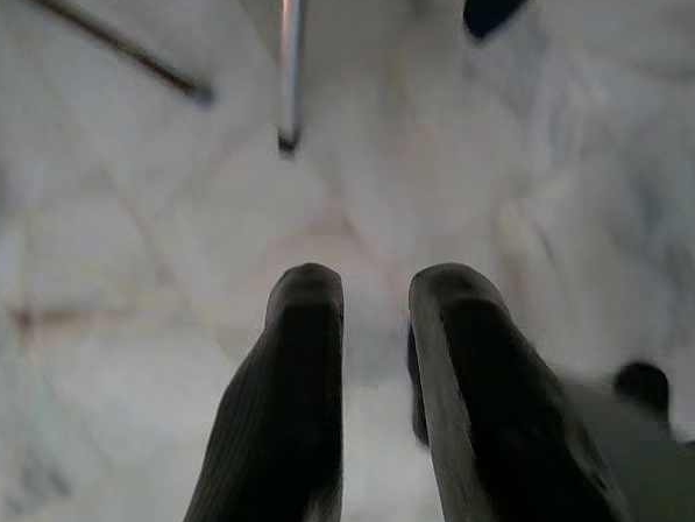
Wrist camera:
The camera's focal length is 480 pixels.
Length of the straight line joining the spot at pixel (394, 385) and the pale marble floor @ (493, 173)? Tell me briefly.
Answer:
Just about 0.306 m.
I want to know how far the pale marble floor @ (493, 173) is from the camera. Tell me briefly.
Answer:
0.608 m, roughly.
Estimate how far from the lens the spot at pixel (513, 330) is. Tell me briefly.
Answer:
Maybe 0.071 m.
